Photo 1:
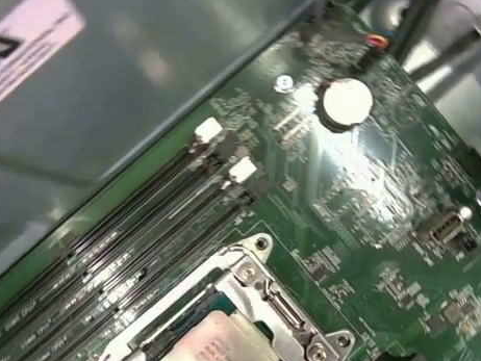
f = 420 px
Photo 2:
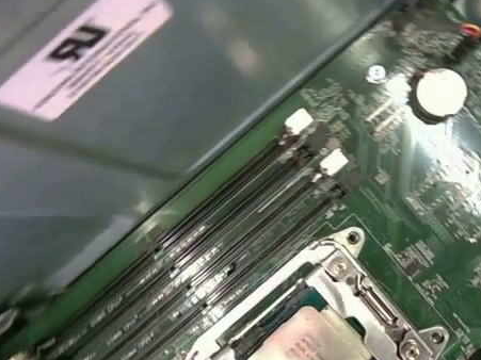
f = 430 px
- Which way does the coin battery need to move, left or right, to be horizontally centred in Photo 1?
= left
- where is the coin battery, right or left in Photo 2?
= right
